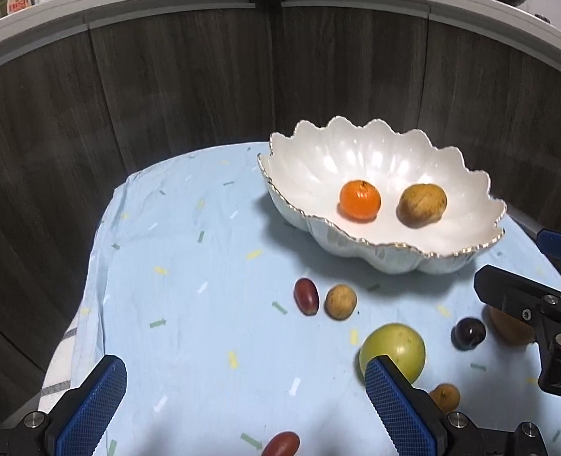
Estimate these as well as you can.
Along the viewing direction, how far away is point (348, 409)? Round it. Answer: 7 in
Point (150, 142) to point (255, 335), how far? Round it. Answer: 18 in
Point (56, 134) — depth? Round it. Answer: 14 in
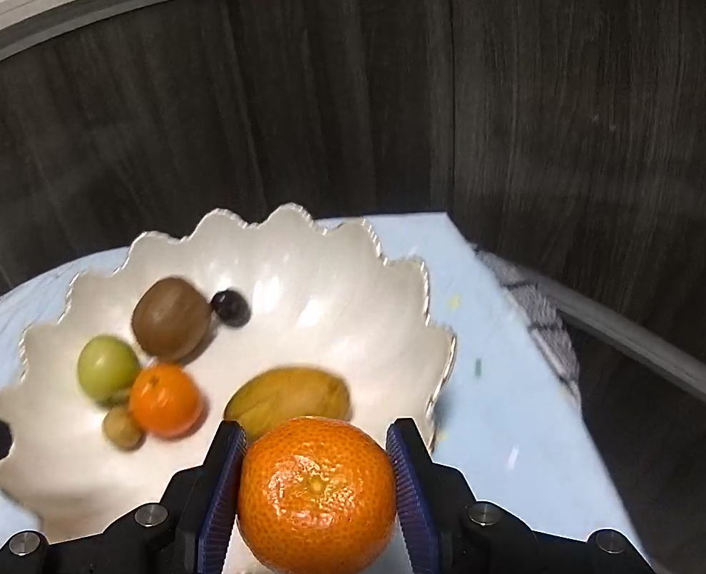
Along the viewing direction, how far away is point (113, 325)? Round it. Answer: 12 in
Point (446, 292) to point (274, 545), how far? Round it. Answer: 11 in
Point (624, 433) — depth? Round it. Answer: 16 in
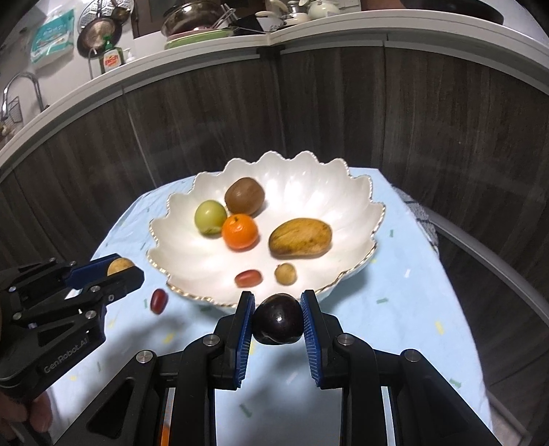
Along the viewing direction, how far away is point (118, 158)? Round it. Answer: 18 in
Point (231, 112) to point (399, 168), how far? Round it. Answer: 19 in
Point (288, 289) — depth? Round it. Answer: 9 in
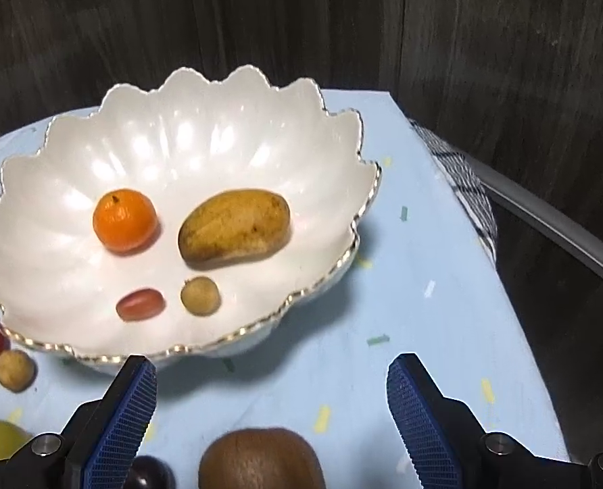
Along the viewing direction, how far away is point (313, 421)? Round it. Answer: 8 in
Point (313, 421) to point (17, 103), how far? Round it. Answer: 23 in
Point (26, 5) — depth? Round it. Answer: 16 in
